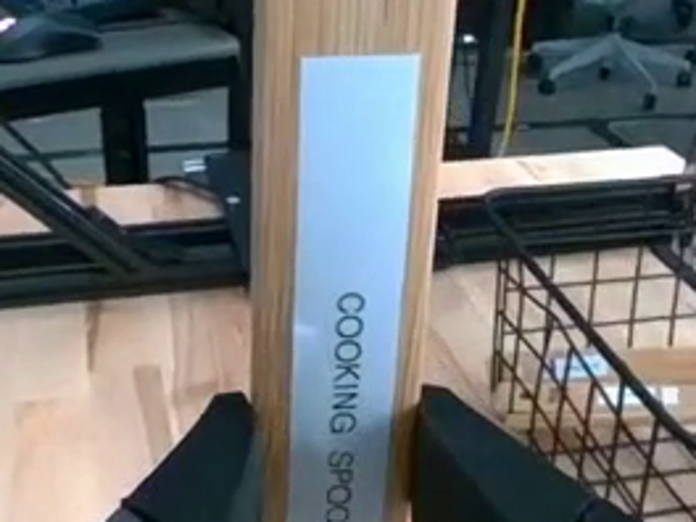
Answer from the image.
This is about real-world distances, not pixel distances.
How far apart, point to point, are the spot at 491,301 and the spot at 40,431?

Around 13.1 inches.

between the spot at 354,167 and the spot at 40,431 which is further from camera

It's the spot at 40,431.

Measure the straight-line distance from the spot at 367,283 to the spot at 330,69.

Roughly 0.9 inches in a straight line.

